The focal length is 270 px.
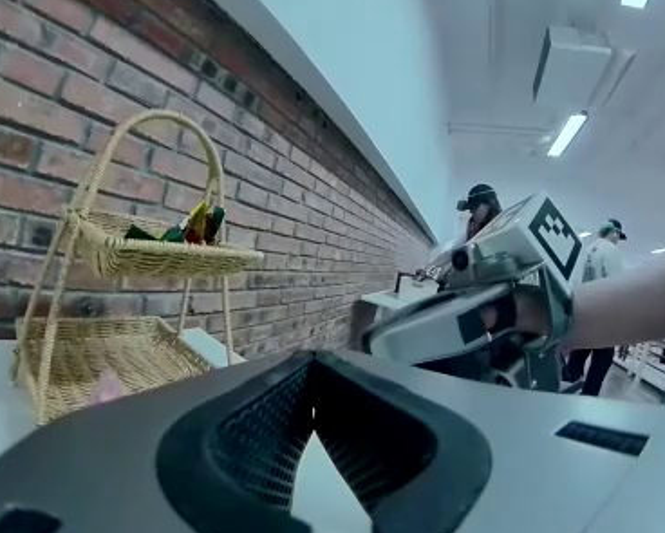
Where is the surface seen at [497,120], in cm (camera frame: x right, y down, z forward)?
(228.0, -188.9, 307.8)

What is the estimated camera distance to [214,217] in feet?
0.874

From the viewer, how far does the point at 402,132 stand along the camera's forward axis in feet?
4.290

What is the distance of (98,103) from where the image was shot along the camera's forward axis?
0.305 m

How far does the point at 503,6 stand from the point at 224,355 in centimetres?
294.5

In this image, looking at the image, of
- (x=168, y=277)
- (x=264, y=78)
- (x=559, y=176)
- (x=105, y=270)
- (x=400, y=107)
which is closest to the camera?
(x=105, y=270)

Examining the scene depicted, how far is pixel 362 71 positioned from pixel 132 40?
708 mm

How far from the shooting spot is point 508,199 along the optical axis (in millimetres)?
3760

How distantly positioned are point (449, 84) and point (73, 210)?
361.2 cm

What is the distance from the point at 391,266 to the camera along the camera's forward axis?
228.0 centimetres

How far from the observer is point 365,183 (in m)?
1.390

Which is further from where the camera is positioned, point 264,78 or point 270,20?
point 264,78

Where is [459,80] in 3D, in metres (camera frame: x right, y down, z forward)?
(1.501, -2.055, 2.533)

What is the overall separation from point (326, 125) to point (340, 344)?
1.186 m

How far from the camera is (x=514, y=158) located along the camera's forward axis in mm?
3505

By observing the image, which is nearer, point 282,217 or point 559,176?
point 282,217

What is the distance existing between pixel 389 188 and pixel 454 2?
5.700 feet

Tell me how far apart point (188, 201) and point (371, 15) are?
0.929 metres

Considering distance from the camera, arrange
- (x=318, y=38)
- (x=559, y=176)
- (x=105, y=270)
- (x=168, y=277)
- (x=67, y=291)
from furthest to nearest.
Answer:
(x=559, y=176) → (x=318, y=38) → (x=67, y=291) → (x=168, y=277) → (x=105, y=270)

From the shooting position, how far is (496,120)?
121.45 inches

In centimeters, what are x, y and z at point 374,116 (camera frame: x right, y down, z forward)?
(17.2, -56.9, 94.4)

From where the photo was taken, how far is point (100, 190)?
358 mm

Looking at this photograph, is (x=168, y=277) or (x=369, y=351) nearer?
(x=369, y=351)
